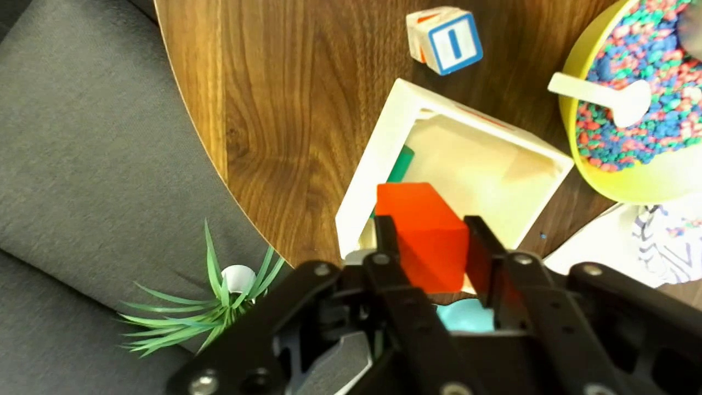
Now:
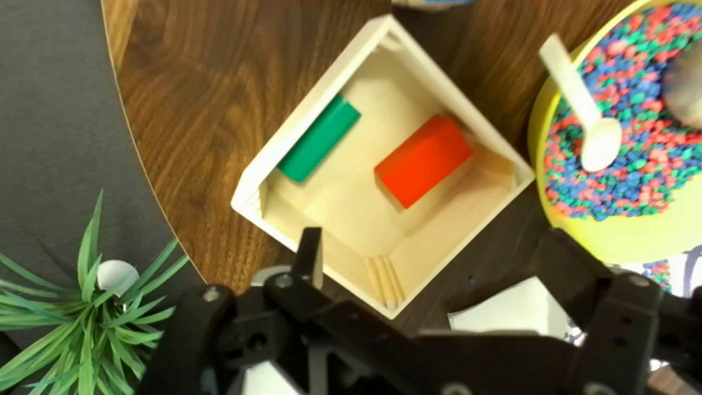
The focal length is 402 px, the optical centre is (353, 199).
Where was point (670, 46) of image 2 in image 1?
[675, 6]
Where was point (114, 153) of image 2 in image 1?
[199, 182]
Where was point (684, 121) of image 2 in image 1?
out of view
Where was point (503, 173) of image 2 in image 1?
[546, 164]
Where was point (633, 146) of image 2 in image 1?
[663, 91]
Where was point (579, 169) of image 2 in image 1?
[615, 128]
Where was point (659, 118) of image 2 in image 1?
[683, 62]
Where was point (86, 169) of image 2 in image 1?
[184, 203]
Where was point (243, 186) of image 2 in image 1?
[346, 243]
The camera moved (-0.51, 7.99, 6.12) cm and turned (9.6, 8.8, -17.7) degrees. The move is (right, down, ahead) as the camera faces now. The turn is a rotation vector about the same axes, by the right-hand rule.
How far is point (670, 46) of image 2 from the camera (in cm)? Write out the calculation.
Match in image 1: (675, 6)
Lens distortion: small
Without the rotation = (675, 6) rotated by (-9.6, -8.8, 17.7) degrees = (601, 179)
Shift in y = 179 - 46 = 133 px
Pixels from centre = 179 - 199 = -20 px
Depth = (focal length * move down - pixels from centre * move ahead) / shift = (402 * 7.99 - (-20) * 6.12) / 133 = (3211.98 - (-122.4)) / 133 = 3334.38 / 133 = 25.1 cm
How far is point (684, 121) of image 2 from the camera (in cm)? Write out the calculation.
Match in image 1: out of view, so can't triangulate
Depth ≈ 26.9 cm
